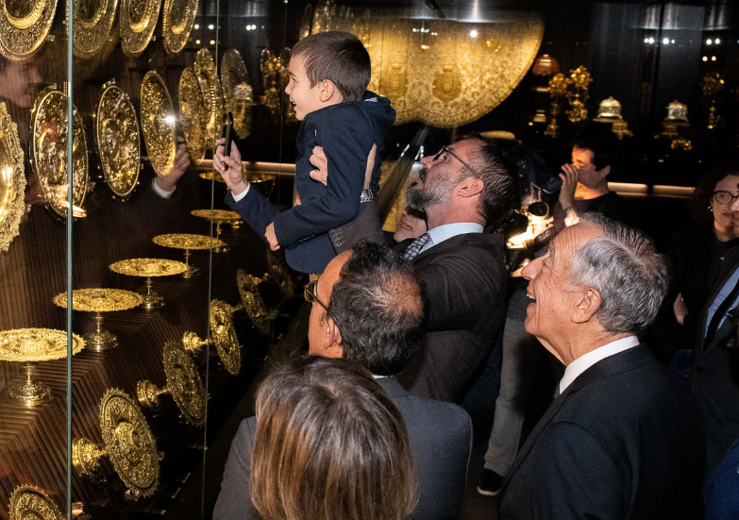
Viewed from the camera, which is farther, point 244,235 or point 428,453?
point 244,235

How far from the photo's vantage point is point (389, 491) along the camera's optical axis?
120 centimetres

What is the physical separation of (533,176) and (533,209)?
1542mm

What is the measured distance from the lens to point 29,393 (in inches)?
78.9

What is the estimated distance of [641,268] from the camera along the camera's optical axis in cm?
197

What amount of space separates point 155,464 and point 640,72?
8394 millimetres

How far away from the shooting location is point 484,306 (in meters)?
2.80

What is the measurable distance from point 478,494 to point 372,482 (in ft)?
12.6

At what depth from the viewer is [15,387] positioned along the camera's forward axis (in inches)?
78.5

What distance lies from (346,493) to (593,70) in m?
9.47

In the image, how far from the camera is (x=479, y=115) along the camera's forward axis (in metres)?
10.1

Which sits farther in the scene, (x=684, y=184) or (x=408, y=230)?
(x=684, y=184)

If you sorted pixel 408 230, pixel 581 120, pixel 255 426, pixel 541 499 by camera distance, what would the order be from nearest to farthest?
pixel 255 426
pixel 541 499
pixel 408 230
pixel 581 120

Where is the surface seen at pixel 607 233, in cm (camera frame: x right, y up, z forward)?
(52, 6, 201)

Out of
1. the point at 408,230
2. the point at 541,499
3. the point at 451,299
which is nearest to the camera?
the point at 541,499

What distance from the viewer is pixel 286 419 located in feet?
3.99

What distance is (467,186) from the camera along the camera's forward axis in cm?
289

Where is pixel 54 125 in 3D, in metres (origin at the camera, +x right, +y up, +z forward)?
(-0.77, 0.33, 2.12)

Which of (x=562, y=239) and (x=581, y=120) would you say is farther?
(x=581, y=120)

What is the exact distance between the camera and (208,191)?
3.49 meters

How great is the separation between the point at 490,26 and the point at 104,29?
25.4ft

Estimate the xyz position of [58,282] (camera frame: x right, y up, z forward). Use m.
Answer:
(-0.73, -0.05, 2.01)

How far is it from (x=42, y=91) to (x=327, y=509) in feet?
4.49
